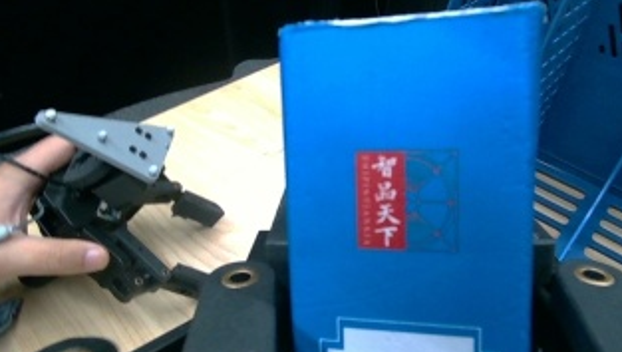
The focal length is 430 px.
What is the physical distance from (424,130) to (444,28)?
1.5 cm

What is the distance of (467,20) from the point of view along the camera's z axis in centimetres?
5.8

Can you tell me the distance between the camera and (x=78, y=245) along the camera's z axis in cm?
29.3

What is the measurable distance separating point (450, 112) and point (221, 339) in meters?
0.045

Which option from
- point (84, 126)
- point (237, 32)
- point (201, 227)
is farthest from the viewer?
point (237, 32)

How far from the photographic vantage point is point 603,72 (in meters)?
0.369

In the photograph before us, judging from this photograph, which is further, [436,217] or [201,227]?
[201,227]

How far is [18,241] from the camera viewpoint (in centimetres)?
28.1

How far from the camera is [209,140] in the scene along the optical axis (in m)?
0.499

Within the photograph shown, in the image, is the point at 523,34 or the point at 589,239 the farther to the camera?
the point at 589,239

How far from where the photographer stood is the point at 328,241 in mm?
69

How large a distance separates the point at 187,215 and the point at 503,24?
359 mm

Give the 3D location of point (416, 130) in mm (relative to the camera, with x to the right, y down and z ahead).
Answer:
(16, -7, 63)

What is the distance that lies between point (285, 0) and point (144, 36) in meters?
0.539

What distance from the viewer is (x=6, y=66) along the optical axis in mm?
1214

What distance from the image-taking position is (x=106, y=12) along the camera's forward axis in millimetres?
1289

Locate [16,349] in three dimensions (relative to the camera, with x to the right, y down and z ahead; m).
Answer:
(-0.205, 0.122, 0.325)

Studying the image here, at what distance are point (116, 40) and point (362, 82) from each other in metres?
1.474

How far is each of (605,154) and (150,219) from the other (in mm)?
444

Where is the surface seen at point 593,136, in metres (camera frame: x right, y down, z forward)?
(0.281, -0.040, 0.403)

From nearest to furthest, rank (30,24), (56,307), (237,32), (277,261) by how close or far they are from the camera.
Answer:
(277,261), (56,307), (30,24), (237,32)

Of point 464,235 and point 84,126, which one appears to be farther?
point 84,126

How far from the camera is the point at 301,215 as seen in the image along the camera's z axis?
7.0 cm
